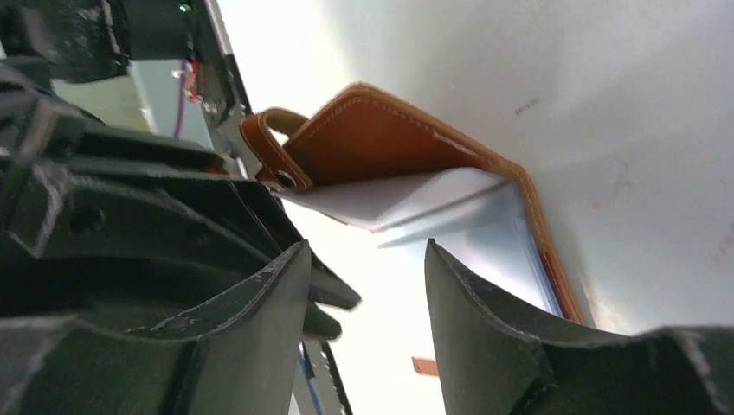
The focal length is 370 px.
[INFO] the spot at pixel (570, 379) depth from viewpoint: 4.8cm
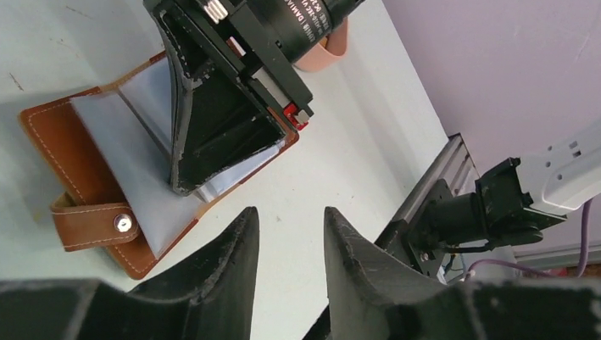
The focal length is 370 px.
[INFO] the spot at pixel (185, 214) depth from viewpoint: 23.3cm
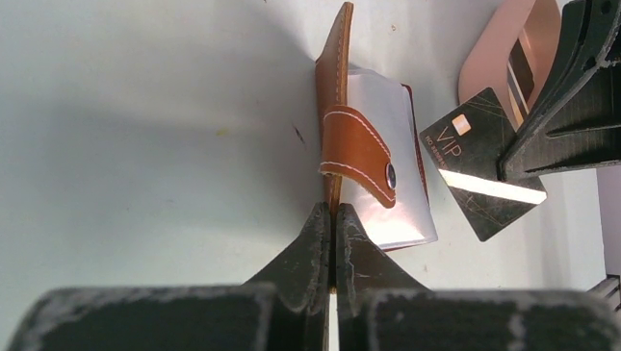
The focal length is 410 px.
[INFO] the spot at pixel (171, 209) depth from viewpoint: 16.1cm
